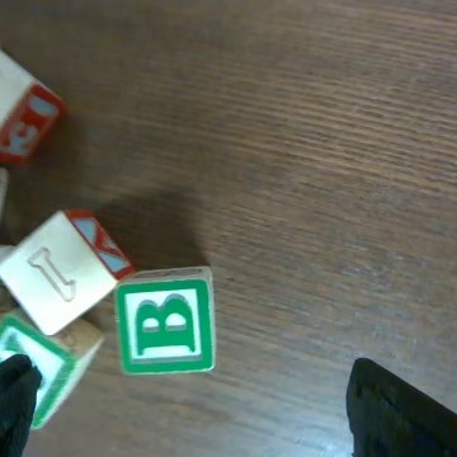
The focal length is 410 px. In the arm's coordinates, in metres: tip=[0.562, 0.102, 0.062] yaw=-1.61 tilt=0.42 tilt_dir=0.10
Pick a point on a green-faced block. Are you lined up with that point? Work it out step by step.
Green-faced block: at (163, 297)
Going straight down, the gripper lands at: (195, 337)
Gap right in the picture: about -0.011 m
Gap up in the picture: about 0.013 m
Picture right, in the arm's axes = (cos(yaw), sin(yaw)) = (cos(-1.61), sin(-1.61)) = (-0.039, -0.999)
Picture up, in the arm's axes = (-sin(yaw), cos(yaw)) = (0.999, -0.039)
Move = gap right * picture right + gap up * picture up = -0.011 * (-0.039, -0.999) + 0.013 * (0.999, -0.039) = (0.013, 0.010) m
Target = tip + move = (0.562, 0.102) + (0.013, 0.010) = (0.575, 0.112) m
Distance to move = sqrt(0.013^2 + 0.010^2) = 0.016 m
Lined up (within 0.02 m)? 0.016 < 0.02, so yes
